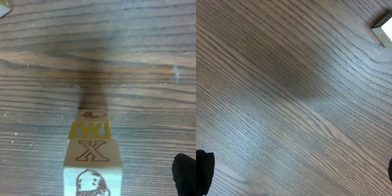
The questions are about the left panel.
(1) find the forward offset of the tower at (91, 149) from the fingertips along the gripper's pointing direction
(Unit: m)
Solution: 0.009
